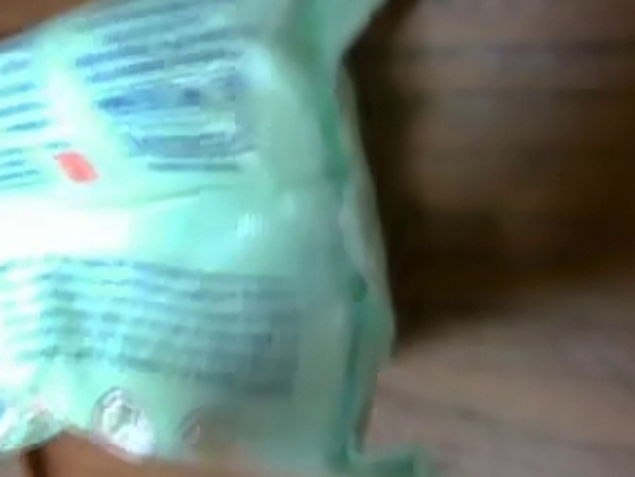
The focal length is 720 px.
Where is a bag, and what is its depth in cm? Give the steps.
Pixel: (85, 198)
Endpoints: (88, 8), (97, 438)
Size in the image = sqrt((97 - 88)**2 + (438 - 8)**2) = 430 px
Real size ~ 6.4 cm
Depth = focal length * real size / size in the image = 720 * 6.4 / 430 = 10.7 cm
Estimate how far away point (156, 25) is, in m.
0.082
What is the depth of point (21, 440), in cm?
13.0
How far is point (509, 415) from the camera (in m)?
0.120
